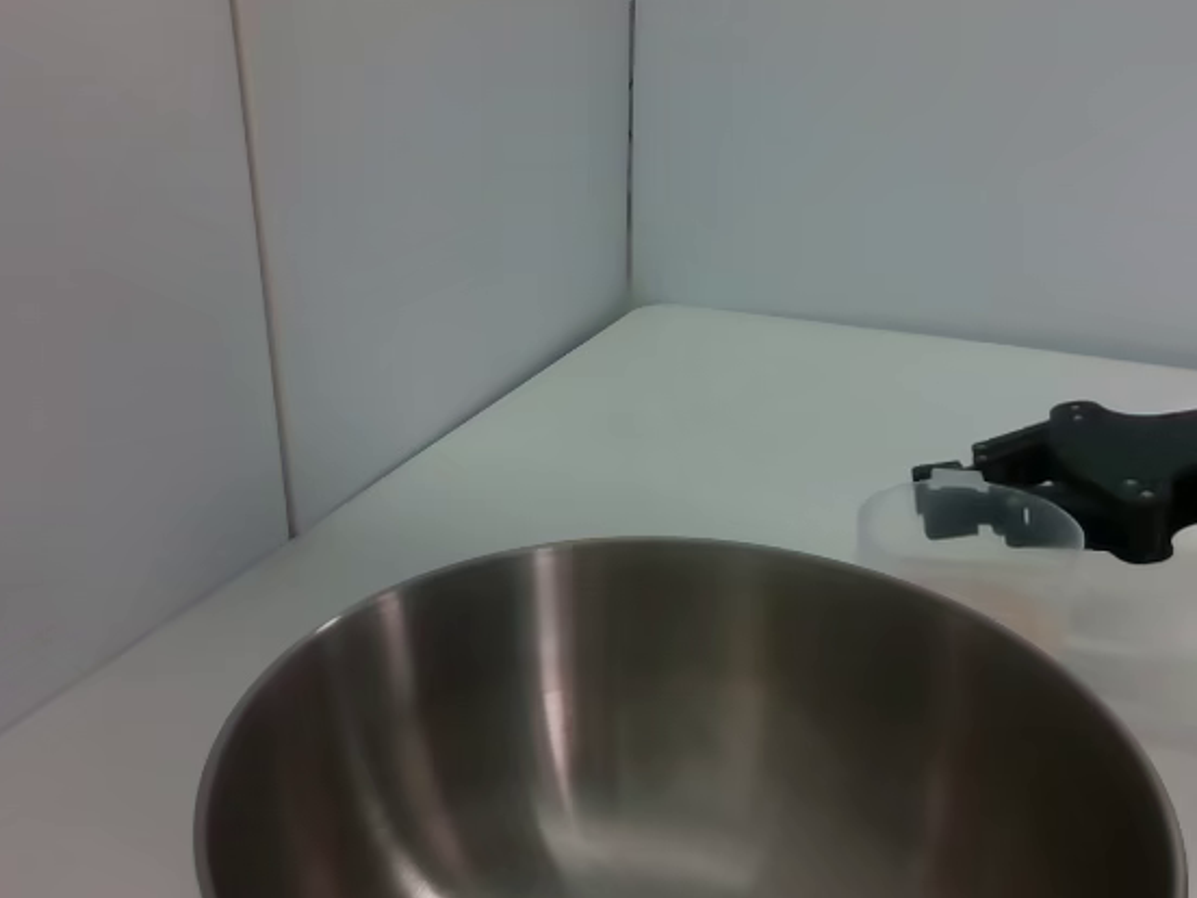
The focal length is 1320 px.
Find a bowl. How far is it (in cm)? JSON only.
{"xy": [699, 760], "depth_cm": 41.6}
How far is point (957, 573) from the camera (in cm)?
45.7
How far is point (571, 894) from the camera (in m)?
0.391
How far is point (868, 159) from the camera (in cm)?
80.4
